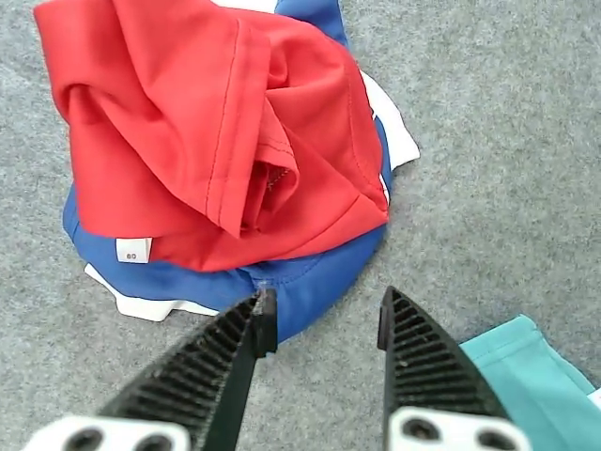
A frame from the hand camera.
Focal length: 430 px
Report the depth value at the white shirt at <390, 122>.

The white shirt at <390, 122> sits about 11.6 inches away.

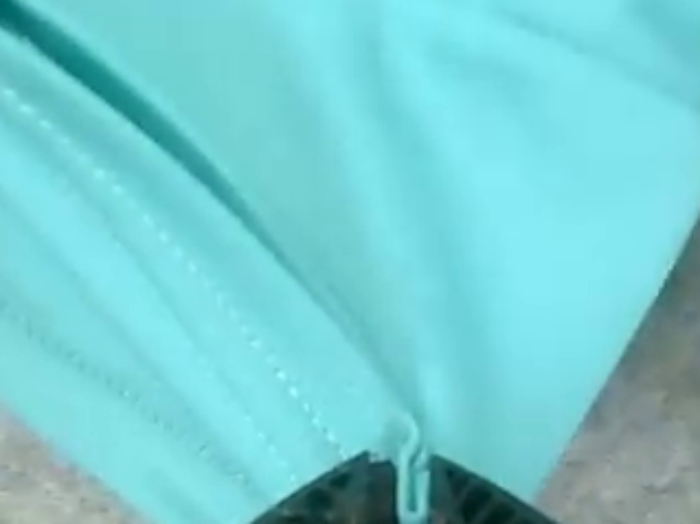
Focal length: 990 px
Report the depth value at the teal shirt at <332, 104>.

The teal shirt at <332, 104> sits about 6.2 inches away.

